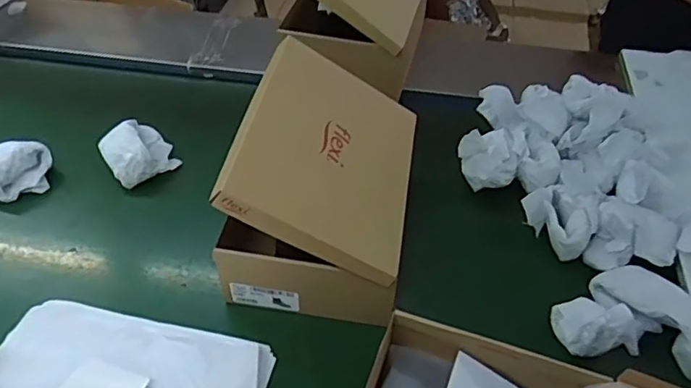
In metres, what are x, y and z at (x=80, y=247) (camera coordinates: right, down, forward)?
(-0.444, 0.090, 0.943)

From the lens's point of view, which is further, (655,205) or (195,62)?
(195,62)

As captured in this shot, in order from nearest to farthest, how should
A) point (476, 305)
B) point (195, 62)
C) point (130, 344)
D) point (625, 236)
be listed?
point (130, 344)
point (625, 236)
point (476, 305)
point (195, 62)

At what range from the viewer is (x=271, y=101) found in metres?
0.793

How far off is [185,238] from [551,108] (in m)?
0.712

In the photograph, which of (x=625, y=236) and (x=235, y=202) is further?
(x=625, y=236)

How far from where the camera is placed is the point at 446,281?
1162mm

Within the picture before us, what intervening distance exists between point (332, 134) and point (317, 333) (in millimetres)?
291

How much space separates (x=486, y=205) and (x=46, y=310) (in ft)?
2.404

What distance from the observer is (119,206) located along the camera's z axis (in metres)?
0.996

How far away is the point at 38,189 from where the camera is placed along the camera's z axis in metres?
0.997

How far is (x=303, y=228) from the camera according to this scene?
71.3 centimetres

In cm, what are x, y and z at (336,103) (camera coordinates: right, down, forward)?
(-1.4, -13.7, 84.6)

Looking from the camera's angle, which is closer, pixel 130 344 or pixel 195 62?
pixel 130 344

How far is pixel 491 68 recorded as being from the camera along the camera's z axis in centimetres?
122.7

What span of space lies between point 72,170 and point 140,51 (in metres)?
0.691

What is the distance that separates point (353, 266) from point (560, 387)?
0.278m

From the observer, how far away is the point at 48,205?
100.0 cm

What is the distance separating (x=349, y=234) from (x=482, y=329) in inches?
20.36

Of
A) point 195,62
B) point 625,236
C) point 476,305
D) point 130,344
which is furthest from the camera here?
point 195,62

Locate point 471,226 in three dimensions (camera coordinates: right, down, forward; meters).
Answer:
(0.237, 0.062, 1.057)

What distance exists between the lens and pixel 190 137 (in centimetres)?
105.5

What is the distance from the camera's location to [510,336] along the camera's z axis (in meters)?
1.086
